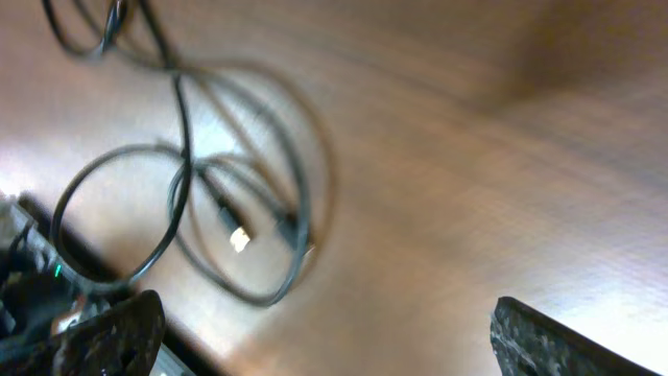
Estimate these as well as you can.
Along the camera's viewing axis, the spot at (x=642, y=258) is 12.8 centimetres out.
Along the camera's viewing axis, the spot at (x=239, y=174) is 23.8 centimetres out.
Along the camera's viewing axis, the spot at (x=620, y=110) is 11.8 centimetres out.
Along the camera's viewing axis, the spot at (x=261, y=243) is 24.8 centimetres out.
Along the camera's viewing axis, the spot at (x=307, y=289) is 23.6 centimetres out.
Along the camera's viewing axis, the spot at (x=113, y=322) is 7.3 centimetres out.
